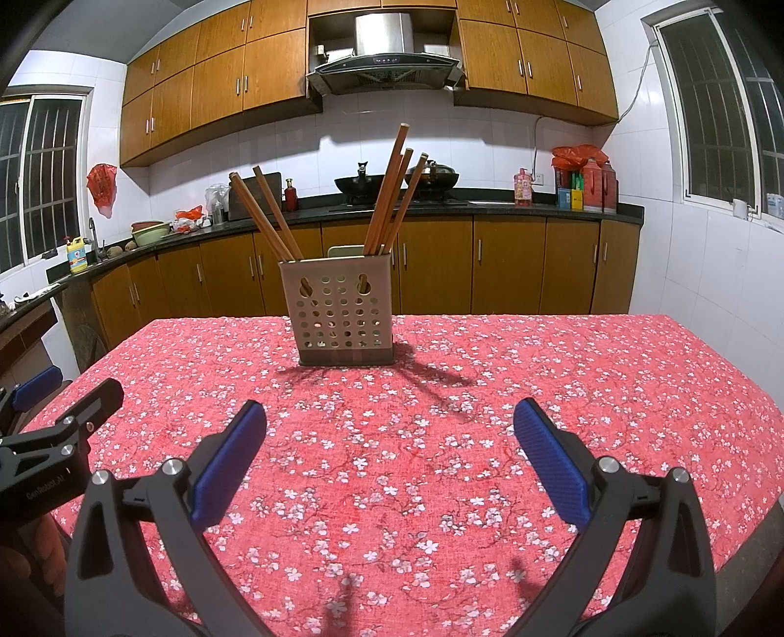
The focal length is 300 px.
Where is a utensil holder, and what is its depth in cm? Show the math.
Pixel: (338, 299)
Edge pixels: (288, 312), (391, 309)
Size in the image = sqrt((391 - 288)^2 + (312 - 309)^2) = 103 px
Real size ≈ 12.9 cm
Distance from the camera = focal length * real size / size in the image = 300 * 12.9 / 103 = 37.6 cm
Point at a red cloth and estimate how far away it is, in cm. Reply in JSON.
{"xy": [390, 498], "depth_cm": 20.4}
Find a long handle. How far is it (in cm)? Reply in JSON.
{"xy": [289, 239], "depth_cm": 31.5}
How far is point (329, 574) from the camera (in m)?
0.14
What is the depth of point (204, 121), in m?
1.32
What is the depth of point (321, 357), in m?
0.39
